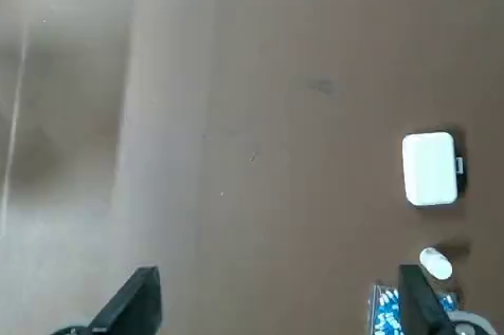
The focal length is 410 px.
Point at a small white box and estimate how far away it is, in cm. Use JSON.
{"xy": [430, 170], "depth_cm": 61.8}
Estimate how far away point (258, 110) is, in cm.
64.3
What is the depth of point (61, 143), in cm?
63.2
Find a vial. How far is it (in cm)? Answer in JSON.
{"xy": [436, 262], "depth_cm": 60.8}
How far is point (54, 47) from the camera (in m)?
0.63
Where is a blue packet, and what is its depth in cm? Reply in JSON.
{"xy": [389, 314], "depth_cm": 63.7}
